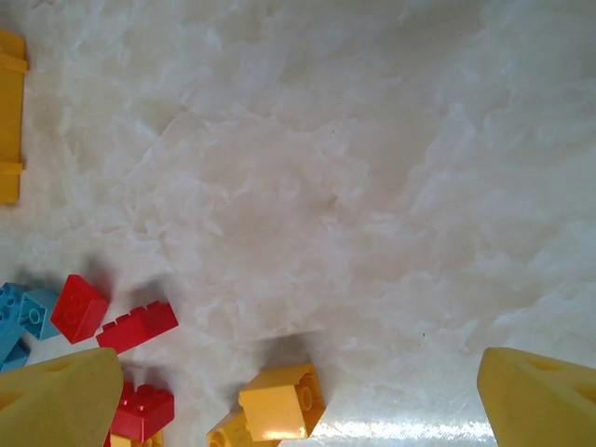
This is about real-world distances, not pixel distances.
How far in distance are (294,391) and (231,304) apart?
0.257ft

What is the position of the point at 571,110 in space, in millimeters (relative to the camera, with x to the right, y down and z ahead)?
(133, -57, 177)

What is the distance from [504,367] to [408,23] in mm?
189

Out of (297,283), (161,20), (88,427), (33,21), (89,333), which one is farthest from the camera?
(33,21)

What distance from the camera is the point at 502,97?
0.615ft

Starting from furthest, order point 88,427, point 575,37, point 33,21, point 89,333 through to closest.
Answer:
point 33,21 → point 89,333 → point 575,37 → point 88,427

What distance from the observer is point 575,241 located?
179mm

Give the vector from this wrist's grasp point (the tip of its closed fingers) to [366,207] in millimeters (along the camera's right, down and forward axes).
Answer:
(40, -47, 124)

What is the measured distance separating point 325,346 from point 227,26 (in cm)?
22.2

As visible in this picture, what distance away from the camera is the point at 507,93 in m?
0.186

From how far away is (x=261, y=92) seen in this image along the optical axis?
23.9 cm

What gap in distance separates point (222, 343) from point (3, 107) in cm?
28.0

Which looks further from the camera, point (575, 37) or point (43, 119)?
point (43, 119)

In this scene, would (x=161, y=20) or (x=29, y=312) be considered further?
(x=29, y=312)

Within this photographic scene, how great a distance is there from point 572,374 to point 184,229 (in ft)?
0.793

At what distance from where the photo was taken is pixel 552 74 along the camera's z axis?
0.586 ft

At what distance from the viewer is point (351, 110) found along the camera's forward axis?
21.7cm

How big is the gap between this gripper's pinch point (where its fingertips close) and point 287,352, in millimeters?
158

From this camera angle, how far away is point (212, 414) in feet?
0.886

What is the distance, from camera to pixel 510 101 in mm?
186

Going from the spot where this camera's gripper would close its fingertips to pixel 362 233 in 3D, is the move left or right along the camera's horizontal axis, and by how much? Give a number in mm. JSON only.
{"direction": "right", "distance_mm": 38}

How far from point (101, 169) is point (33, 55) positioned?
12.9 cm

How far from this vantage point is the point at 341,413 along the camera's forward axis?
23.2cm

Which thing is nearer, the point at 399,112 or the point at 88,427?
the point at 88,427

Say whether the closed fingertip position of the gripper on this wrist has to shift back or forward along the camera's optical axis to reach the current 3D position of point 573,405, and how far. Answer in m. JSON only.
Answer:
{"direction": "back", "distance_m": 0.030}

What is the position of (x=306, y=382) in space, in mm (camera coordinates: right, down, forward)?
(5, 97, 228)

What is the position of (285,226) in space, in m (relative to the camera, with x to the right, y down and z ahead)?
(-0.008, 0.000, 0.238)
